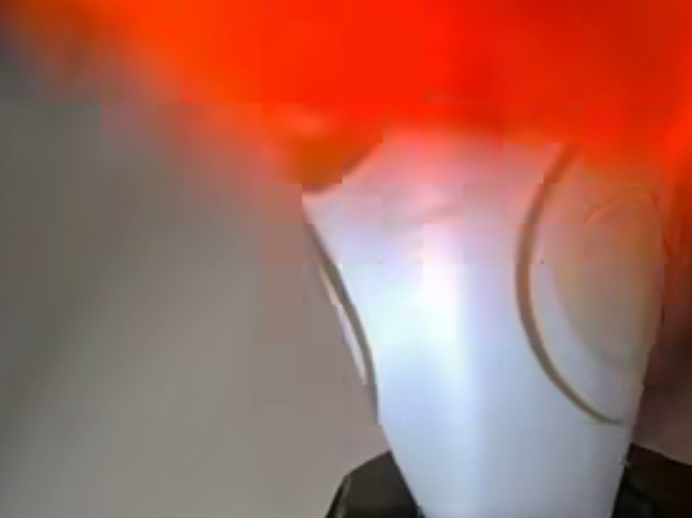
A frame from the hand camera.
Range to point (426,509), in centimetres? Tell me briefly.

Point (426,509) has a depth from the camera of 6.7 cm.

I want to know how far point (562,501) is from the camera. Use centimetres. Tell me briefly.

The distance between the lens and point (562,501) is 6.4 cm.

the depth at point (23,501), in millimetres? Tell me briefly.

The camera sees point (23,501) at a depth of 194 mm.

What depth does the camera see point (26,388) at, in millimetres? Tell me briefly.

Point (26,388) is at a depth of 199 mm.

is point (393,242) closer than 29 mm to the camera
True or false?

False

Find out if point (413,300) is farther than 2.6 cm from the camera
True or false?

True

